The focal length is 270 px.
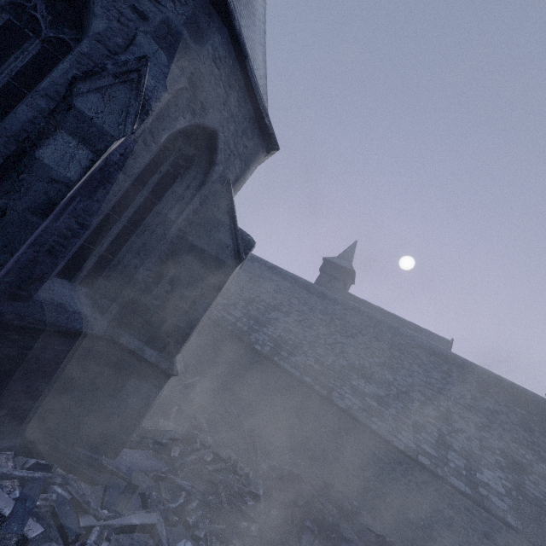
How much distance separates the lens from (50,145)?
2.52m

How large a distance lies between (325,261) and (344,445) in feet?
80.0

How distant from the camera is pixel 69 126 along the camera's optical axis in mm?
2570

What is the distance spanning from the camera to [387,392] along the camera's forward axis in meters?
13.6

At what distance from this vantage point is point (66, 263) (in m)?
4.30

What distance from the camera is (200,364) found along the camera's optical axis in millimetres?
15133

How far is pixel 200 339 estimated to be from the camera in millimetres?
15719

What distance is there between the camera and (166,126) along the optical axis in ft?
13.5

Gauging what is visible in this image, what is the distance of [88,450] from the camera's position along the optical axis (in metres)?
4.79

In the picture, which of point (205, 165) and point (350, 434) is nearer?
point (205, 165)

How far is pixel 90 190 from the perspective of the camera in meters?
3.60

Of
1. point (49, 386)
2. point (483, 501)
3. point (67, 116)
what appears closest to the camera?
point (67, 116)

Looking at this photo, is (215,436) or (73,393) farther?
(215,436)

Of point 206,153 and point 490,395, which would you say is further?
point 490,395

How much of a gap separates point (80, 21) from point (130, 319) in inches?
182

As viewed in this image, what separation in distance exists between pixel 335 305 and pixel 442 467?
429 inches

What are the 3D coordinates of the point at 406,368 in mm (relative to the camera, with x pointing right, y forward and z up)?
(7535, 15406, -5368)

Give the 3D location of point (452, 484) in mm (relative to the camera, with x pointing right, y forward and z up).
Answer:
(6789, 10320, -7982)

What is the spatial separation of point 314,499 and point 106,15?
11.1 m

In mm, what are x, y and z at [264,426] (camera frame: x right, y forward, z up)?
(-407, 12391, -6989)

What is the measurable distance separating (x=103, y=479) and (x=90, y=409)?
1169mm

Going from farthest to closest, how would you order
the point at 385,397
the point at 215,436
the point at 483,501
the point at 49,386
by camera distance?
the point at 385,397 > the point at 483,501 > the point at 215,436 > the point at 49,386

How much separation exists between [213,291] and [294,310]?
13167 millimetres
